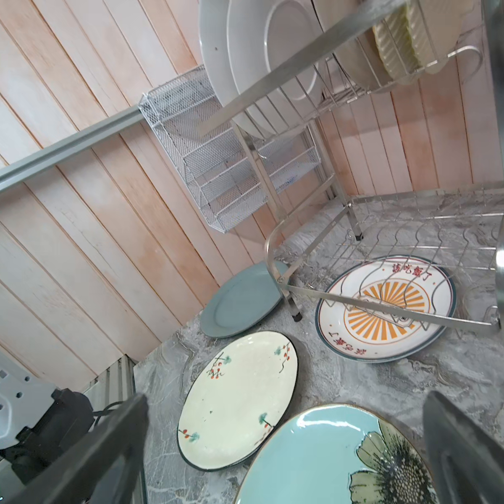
How far vertically does the painted flower located at column 397, row 481 sit from the gripper's forward line, in the gripper's own frame? [centimetres] No need to be exact. Count up as positive. -> -20
Along the gripper's pointing direction, how far is the fingertip plane from the painted flower located at column 397, row 481? [centimetres] No need to be exact. -> 8
Exercise: find the lateral displacement from the fingertips to the painted flower located at column 397, row 481. [centimetres] No need to be exact. Count right as positive. -> 10
